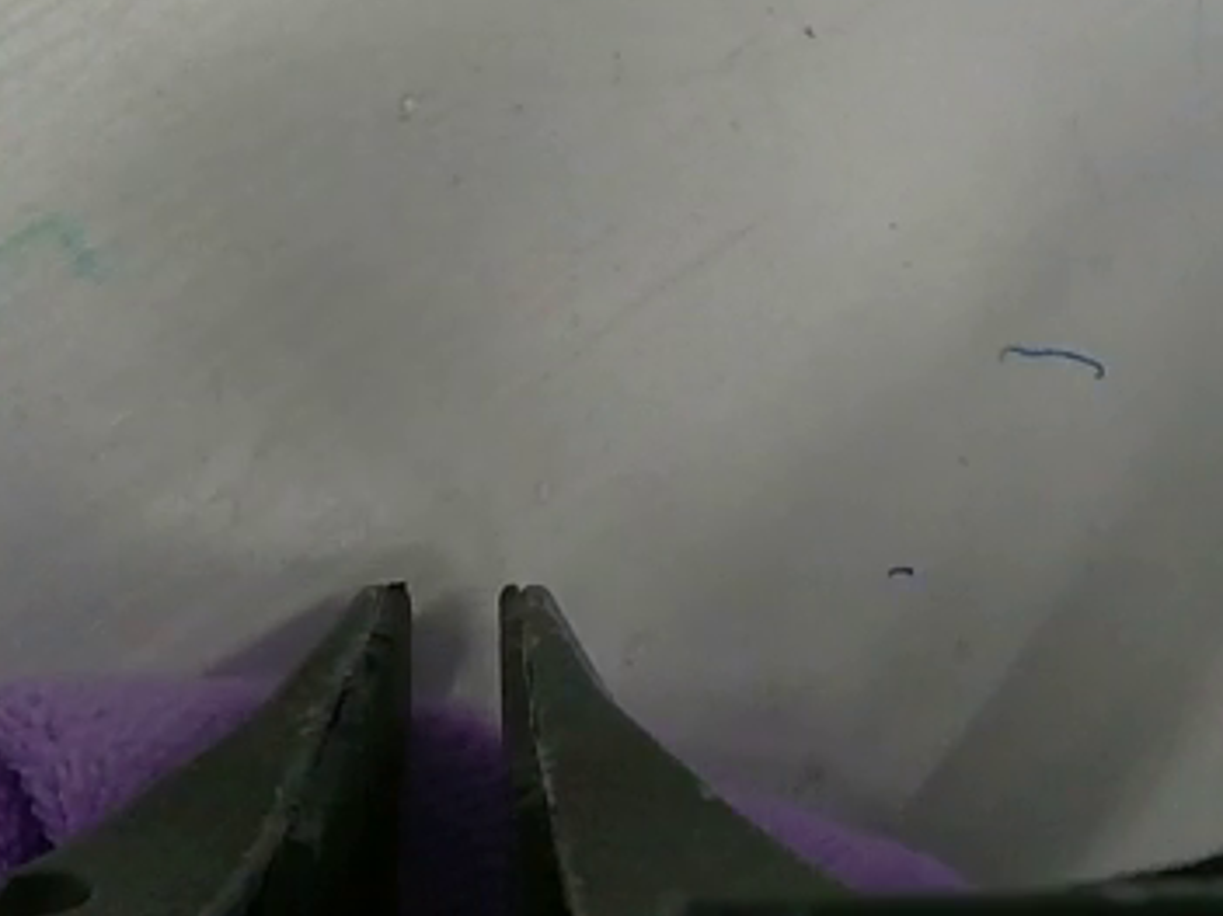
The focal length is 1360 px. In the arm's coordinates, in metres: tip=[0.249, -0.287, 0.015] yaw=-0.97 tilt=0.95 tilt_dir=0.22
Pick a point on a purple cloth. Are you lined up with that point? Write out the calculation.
Purple cloth: at (26, 767)
Where the gripper would land if lowered vertically: (423, 594)
Offset right in the picture ~ -0.045 m
Offset up in the picture ~ -0.012 m
Picture right, in the arm's axes = (cos(yaw), sin(yaw)) = (cos(-0.97), sin(-0.97)) = (0.565, -0.825)
Picture up, in the arm's axes = (-sin(yaw), cos(yaw)) = (0.825, 0.565)
Move = offset right * picture right + offset up * picture up = -0.045 * (0.565, -0.825) + (-0.012) * (0.825, 0.565) = (-0.035, 0.030) m
New position = tip + move = (0.249, -0.287) + (-0.035, 0.030) = (0.214, -0.257) m
Distance to move = sqrt((-0.035)**2 + 0.030**2) = 0.046 m
Lined up (within 0.02 m)? 0.046 >= 0.02, so no
